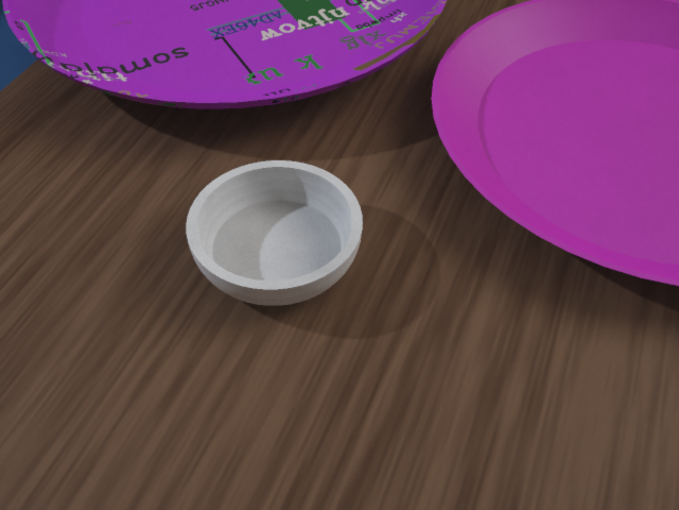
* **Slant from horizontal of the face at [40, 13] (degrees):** 28
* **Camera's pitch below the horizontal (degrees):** 50
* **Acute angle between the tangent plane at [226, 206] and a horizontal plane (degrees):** 67
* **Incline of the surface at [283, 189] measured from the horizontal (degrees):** 67
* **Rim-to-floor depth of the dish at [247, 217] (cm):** 1.6
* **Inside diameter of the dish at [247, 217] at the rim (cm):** 6.1
